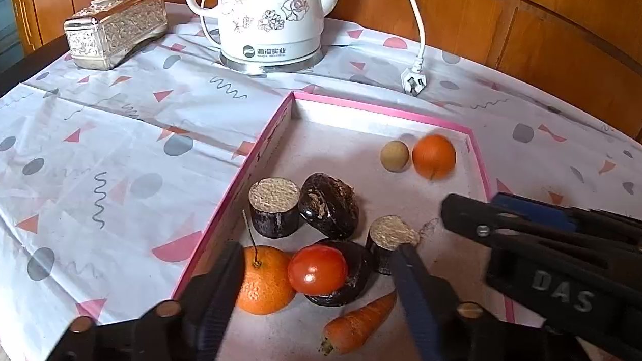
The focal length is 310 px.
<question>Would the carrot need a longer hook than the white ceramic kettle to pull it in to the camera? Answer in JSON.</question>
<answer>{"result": "no"}</answer>
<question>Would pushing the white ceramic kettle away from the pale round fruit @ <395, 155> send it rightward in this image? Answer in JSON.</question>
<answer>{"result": "no"}</answer>
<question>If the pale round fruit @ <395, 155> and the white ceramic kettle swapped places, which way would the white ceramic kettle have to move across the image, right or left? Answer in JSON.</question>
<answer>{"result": "right"}</answer>
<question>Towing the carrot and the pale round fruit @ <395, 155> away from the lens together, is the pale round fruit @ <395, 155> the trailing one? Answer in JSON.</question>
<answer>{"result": "no"}</answer>
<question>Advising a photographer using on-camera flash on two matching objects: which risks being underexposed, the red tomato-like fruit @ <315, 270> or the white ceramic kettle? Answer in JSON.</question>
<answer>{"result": "the white ceramic kettle"}</answer>
